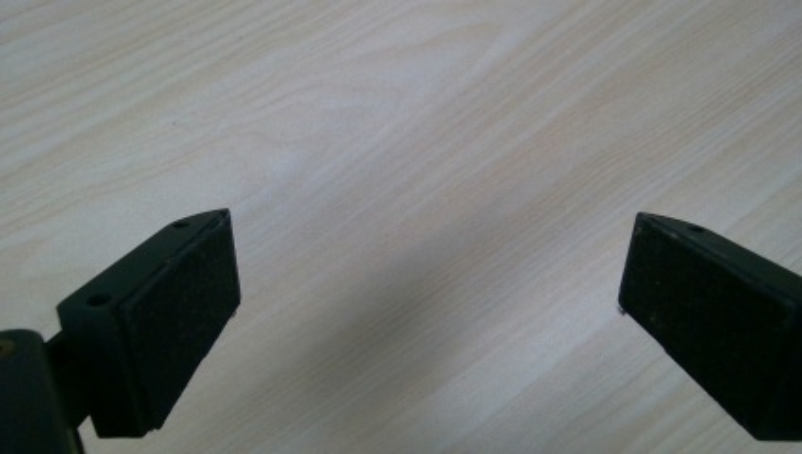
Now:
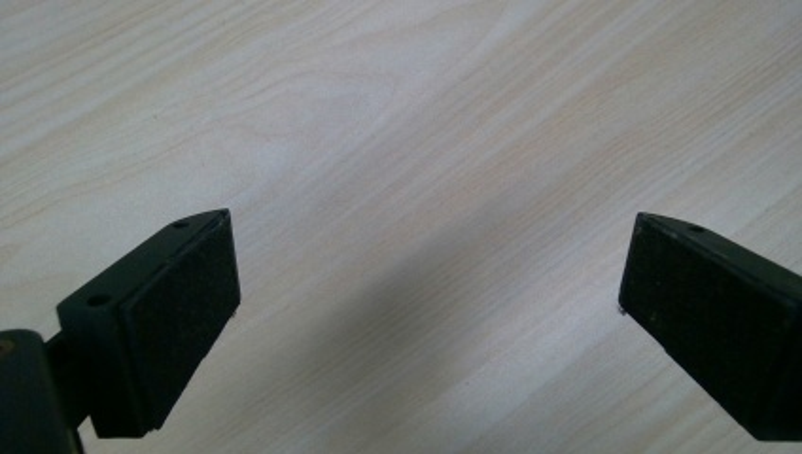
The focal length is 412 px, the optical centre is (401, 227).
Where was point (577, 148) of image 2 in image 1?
[567, 159]
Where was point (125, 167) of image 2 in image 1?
[144, 169]
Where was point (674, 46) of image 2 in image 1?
[655, 67]
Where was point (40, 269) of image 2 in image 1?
[61, 264]
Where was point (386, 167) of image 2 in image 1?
[390, 173]
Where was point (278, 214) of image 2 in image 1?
[288, 216]
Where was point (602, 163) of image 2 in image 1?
[590, 173]
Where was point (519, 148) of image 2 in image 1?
[513, 158]
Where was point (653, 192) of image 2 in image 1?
[637, 200]
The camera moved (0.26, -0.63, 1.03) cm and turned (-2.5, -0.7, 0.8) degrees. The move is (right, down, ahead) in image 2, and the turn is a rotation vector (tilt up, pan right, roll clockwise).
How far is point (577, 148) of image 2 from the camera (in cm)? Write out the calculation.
In image 1: (567, 159)
Lens distortion: small
With the camera's turn undone = (567, 159) rotated by (2.5, 0.7, -0.8) degrees = (573, 138)
Parallax in y = 138 - 148 = -10 px
Pixels from centre = 138 - 227 = -89 px
Depth = (focal length × move down - pixels from centre × move ahead) / parallax = (412 × (-0.63) - (-89) × 1.03) / (-10) = (-259.56 - (-91.67)) / (-10) = -167.89 / (-10) = 16.8 cm
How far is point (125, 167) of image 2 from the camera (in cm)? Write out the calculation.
In image 1: (144, 169)
Lens distortion: small
With the camera's turn undone = (144, 169) rotated by (2.5, 0.7, -0.8) degrees = (148, 155)
Parallax in x = 148 - 125 = 23 px
Pixels from centre = 148 - 401 = -253 px
Depth = (focal length × move right - pixels from centre × move ahead) / parallax = (412 × 0.26 - (-253) × 1.03) / 23 = (107.12 - (-260.59)) / 23 = 367.71 / 23 = 16.0 cm
